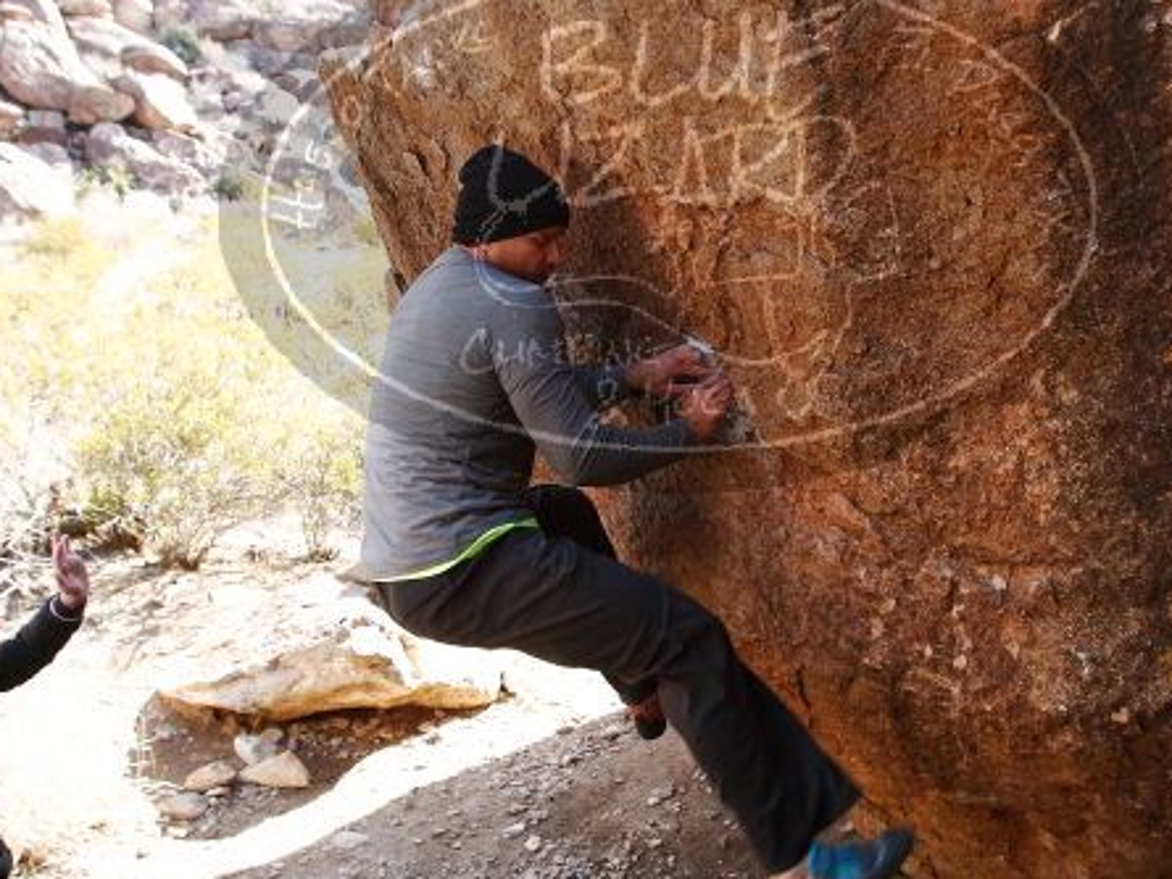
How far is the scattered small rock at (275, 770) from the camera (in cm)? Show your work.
Opposite edges: (239, 772), (309, 772)
Physical size ≈ 25.6 cm
Size in the image = 309 − 239 = 70 px
Focal length ≈ 1280 px
Depth = focal length × physical size ÷ size in the image = 1280 × 25.6 ÷ 70 = 468.1 cm
